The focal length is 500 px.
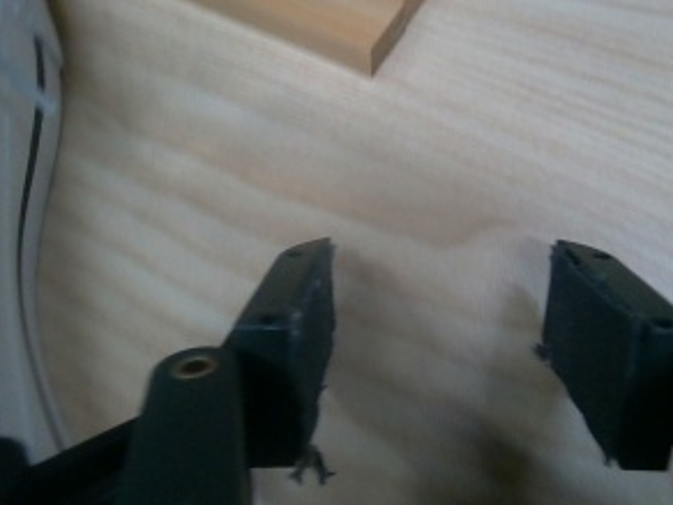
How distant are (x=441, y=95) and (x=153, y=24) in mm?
88

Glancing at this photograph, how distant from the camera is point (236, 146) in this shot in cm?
13.4

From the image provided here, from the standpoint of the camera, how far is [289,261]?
0.09m

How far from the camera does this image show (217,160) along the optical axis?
0.13m

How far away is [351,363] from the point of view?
109 mm

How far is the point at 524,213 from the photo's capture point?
0.390ft

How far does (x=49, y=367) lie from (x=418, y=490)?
0.08m

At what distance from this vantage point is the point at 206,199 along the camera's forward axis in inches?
5.07

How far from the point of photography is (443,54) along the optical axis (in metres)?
0.14

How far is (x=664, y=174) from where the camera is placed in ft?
0.39

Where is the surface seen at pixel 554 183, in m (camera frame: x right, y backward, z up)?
(0.055, -0.121, 0.017)

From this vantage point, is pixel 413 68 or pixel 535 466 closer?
pixel 535 466

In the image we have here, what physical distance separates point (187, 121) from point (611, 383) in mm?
119

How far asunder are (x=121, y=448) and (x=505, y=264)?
85 millimetres

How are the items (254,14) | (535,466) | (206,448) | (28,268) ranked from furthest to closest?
(254,14) > (28,268) > (535,466) > (206,448)

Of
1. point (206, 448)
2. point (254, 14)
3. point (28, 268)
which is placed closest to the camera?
point (206, 448)

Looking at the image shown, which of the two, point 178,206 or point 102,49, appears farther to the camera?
point 102,49

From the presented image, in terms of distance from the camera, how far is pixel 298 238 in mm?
122

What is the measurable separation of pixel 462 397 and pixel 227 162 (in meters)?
0.08

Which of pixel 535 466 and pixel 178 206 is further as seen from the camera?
pixel 178 206

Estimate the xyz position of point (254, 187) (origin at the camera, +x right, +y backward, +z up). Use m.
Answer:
(-0.020, -0.129, 0.016)

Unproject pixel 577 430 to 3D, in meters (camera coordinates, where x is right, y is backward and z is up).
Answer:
(0.050, -0.098, -0.037)

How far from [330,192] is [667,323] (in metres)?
0.08
